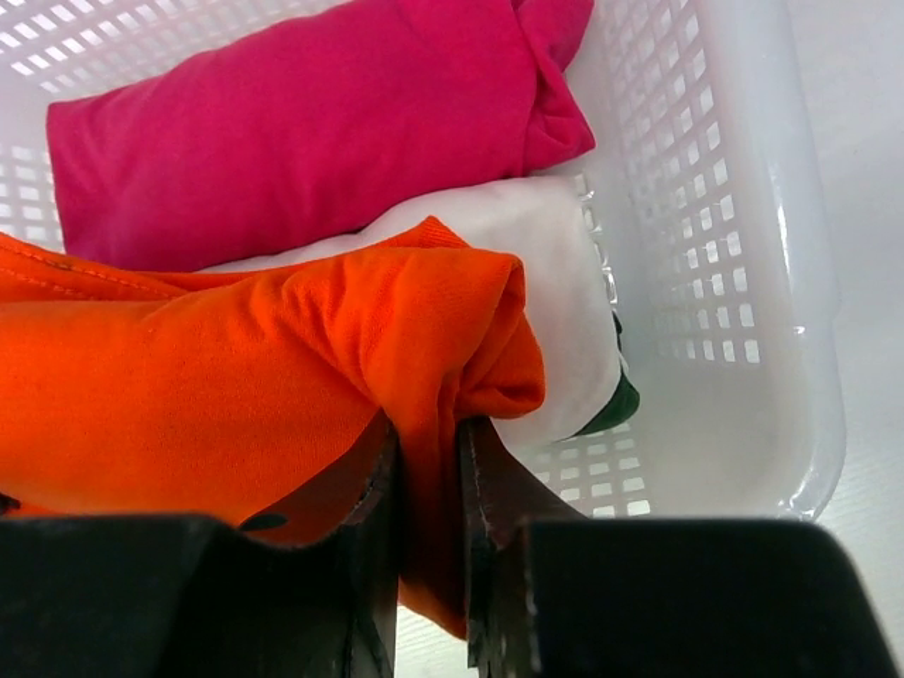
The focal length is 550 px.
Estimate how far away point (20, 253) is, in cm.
17.4
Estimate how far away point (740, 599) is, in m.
0.029
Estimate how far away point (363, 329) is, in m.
0.123
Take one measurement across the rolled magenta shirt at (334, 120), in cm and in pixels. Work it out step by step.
True span ≈ 24.2 cm
Edge pixels: (56, 204), (579, 48)
Span in pixels = √((579 − 56)² + (204 − 48)²) = 546 px
